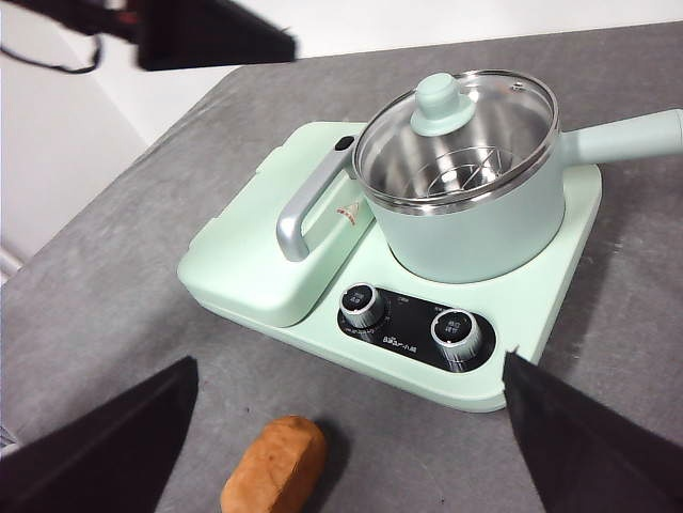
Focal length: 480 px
Relative to the gripper's fingertips, what are the x, y and z of the lid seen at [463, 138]? Camera axes x right, y down, z forward; units centimetres.
[8.1, -11.4, 22.5]
Report the vector from the camera to the side handle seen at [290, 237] as three numbers in centimetres, with axes x right, y down, z forward.
[-5.1, -1.5, 41.4]
